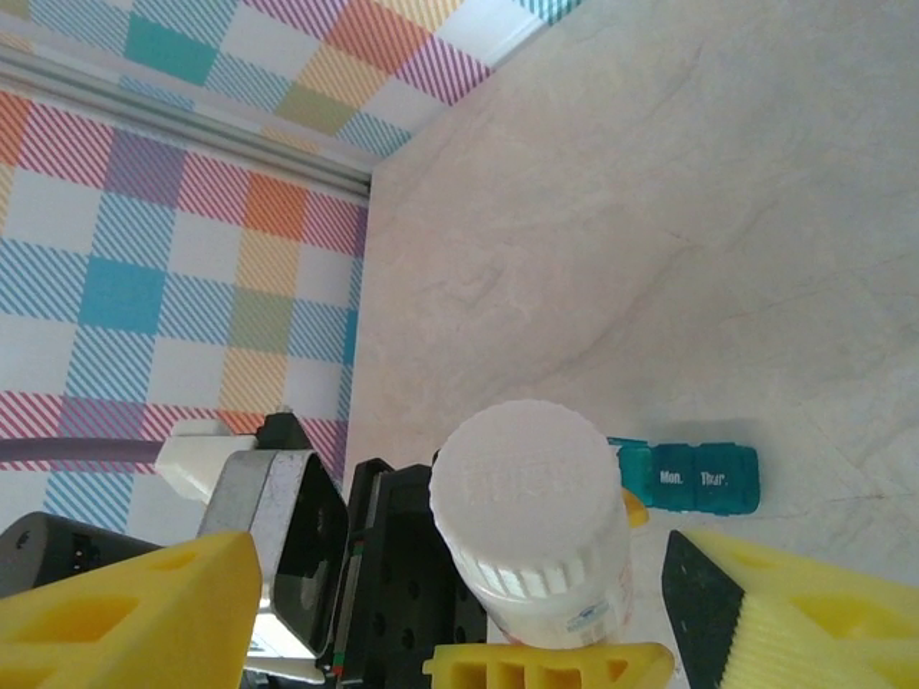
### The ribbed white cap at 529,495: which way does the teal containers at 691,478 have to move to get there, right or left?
left

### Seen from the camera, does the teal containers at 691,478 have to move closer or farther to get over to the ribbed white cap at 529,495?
closer

